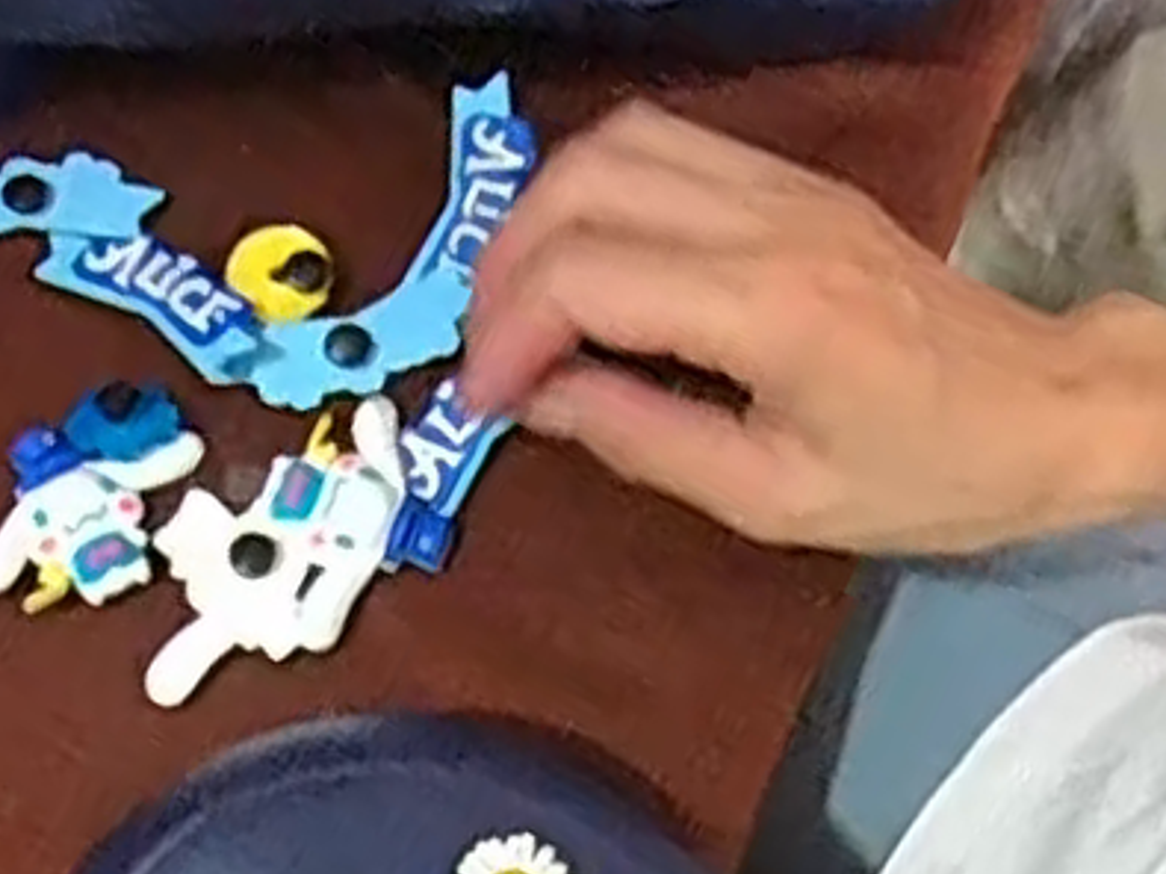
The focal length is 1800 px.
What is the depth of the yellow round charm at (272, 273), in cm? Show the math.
Edge pixels: (222, 273), (335, 273)
Physical span ≈ 2.6 cm
Apparent span = 335 - 222 = 113 px
Depth = focal length · physical span / apparent span = 1800 · 2.6 / 113 = 41.4 cm
